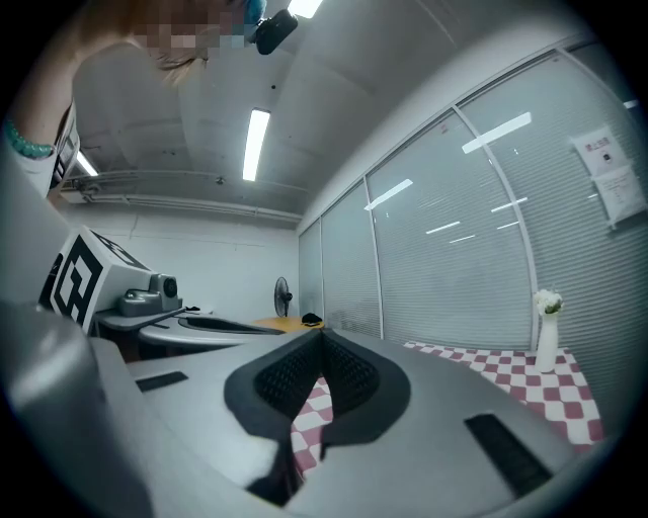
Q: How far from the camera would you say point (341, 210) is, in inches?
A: 76.8 in
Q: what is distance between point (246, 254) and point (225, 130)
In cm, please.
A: 237.9 cm
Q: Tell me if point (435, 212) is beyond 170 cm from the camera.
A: no
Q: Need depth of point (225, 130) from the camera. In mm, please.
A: 1823 mm
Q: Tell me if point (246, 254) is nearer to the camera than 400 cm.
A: yes
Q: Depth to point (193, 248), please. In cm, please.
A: 256.3 cm
